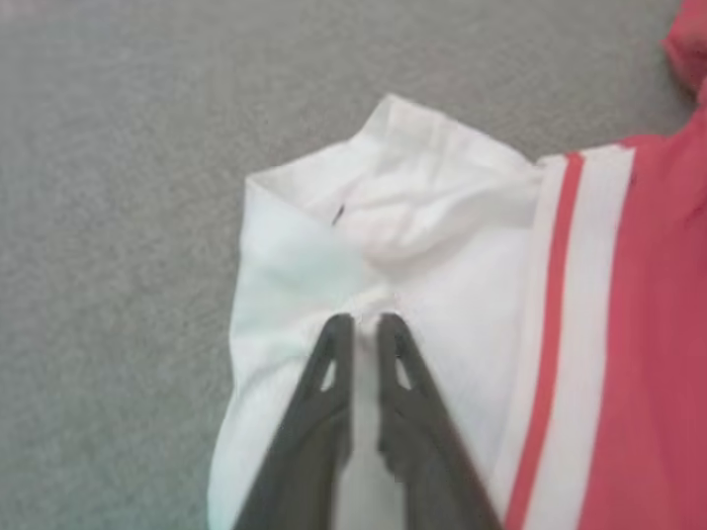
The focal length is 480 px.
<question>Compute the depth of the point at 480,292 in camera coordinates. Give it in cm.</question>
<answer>Maybe 11.3 centimeters.</answer>
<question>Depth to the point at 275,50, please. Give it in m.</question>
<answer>Somewhere near 0.172 meters.</answer>
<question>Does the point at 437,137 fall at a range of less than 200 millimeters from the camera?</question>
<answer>yes</answer>
